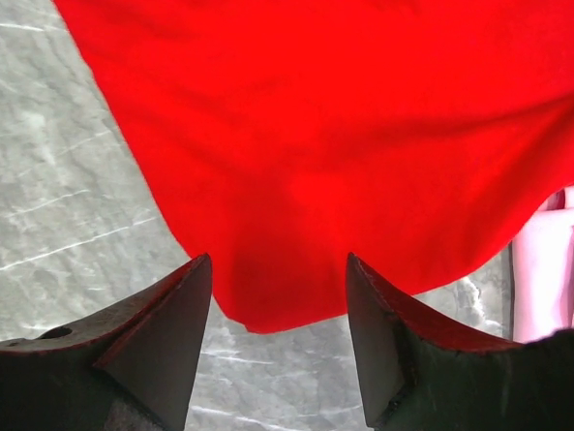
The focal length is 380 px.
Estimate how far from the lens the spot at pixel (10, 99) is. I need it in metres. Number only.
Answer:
0.152
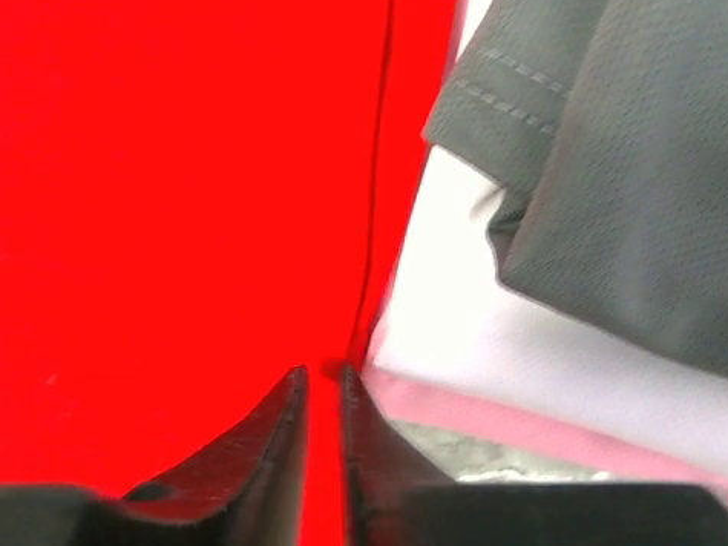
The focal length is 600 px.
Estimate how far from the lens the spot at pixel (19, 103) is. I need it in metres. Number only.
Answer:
0.179
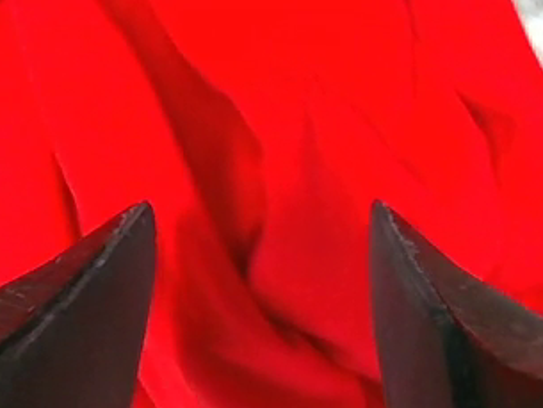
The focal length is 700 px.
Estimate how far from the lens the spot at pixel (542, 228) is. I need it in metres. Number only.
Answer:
0.220
